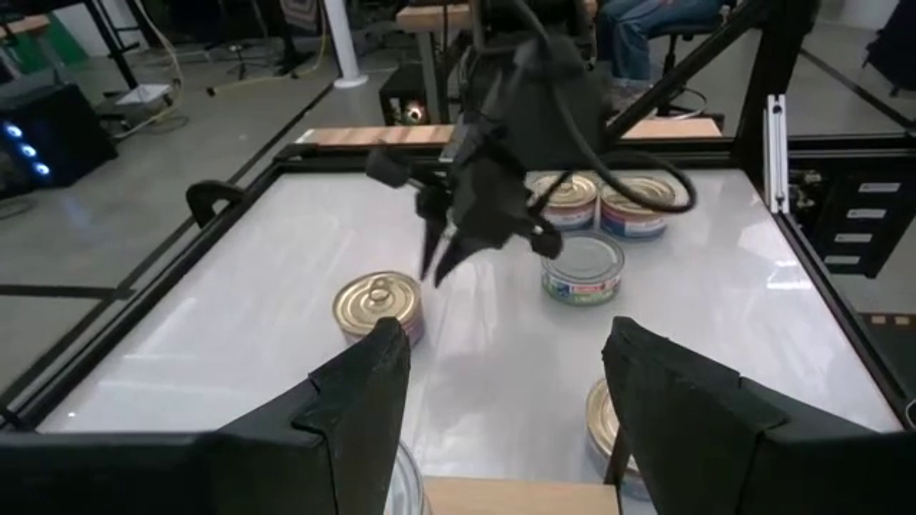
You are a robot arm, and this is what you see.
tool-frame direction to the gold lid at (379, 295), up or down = down
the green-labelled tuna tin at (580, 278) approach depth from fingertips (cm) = 33.6
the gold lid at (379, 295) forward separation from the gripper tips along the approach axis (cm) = 32.2
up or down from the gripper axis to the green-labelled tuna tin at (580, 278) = down
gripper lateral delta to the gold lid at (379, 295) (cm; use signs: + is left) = 9.3
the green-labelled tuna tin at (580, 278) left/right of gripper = right
